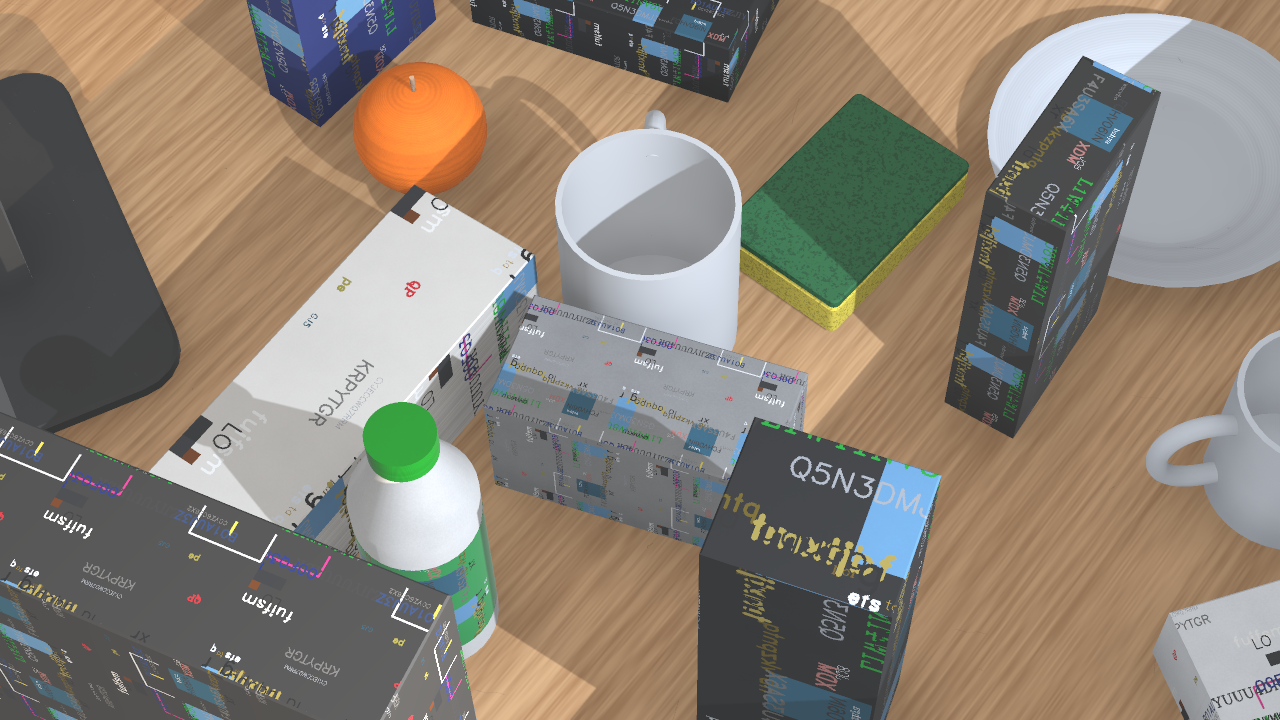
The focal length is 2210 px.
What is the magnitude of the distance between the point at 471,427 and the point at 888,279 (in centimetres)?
22.5

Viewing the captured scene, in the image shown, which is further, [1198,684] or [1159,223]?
[1159,223]

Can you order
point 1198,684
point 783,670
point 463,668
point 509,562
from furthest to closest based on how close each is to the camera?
point 509,562
point 1198,684
point 783,670
point 463,668

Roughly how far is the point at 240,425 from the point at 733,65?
13.36 inches

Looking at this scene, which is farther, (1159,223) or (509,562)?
(1159,223)

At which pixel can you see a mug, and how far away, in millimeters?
(653, 229), 1106 millimeters

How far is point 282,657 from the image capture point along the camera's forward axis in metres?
0.693

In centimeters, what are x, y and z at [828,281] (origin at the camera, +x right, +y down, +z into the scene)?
(9.3, -3.9, 108.6)

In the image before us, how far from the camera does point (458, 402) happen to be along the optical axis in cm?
105.4

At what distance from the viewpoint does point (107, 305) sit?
110.7 cm

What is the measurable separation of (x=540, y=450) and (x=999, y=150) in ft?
0.990

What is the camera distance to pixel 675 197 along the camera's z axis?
42.49 inches

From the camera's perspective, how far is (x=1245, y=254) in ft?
3.628

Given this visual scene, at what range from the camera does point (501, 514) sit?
41.44 inches

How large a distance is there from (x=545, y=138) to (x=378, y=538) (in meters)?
0.326

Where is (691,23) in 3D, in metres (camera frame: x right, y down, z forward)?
(0.027, -0.176, 1.152)

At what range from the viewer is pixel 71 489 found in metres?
0.726

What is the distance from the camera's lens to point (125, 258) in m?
1.122
